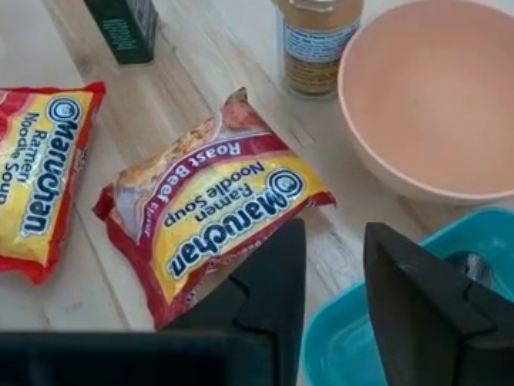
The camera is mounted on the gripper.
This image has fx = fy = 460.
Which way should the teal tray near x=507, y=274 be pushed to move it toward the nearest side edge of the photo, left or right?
right
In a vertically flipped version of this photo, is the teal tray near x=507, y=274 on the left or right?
right
